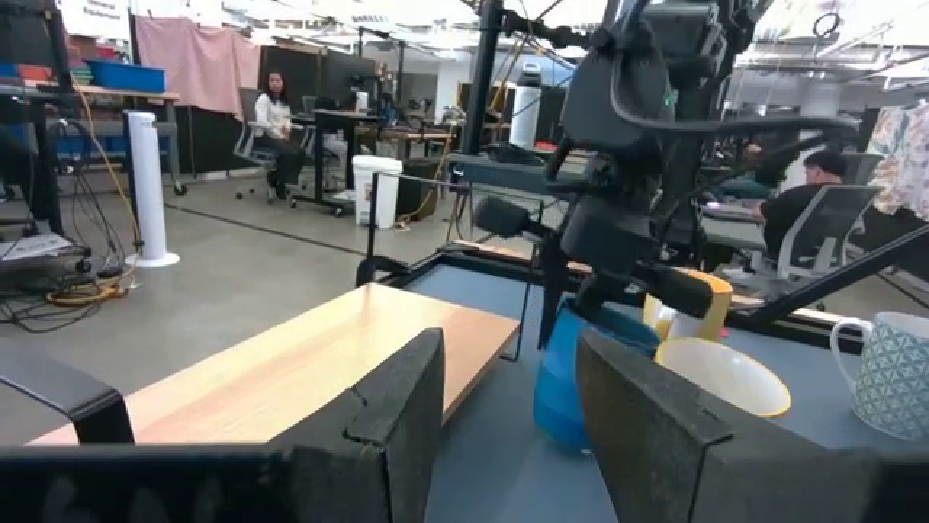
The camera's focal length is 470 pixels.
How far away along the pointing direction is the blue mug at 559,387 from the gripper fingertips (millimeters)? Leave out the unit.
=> 196
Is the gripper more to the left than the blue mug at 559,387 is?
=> yes
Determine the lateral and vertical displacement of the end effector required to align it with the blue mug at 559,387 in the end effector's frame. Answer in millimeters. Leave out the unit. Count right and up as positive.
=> 55, -144
